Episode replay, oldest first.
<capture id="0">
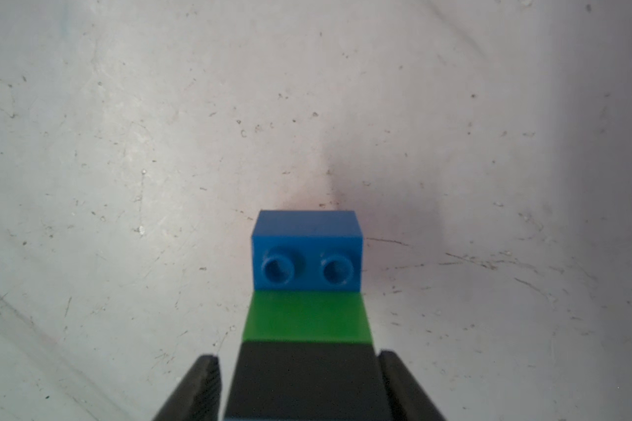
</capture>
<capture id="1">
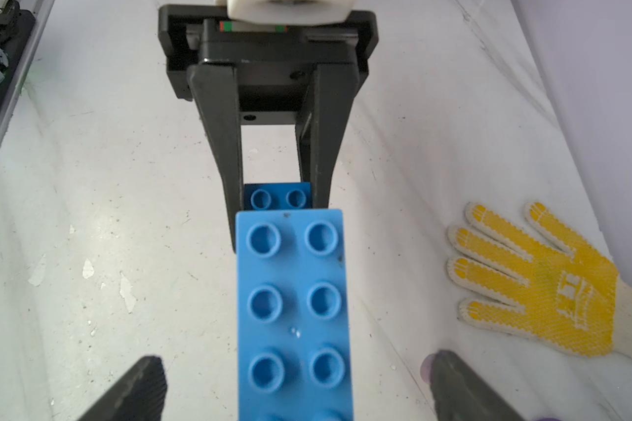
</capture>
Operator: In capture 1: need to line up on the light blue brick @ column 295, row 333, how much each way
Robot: Translate 0.0 centimeters left and 1.2 centimeters up.
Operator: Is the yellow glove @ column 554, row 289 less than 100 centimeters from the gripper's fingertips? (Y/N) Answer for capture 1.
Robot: Y.
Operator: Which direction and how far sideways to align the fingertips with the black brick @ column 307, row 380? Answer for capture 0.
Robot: My estimate is 0.2 centimeters right.
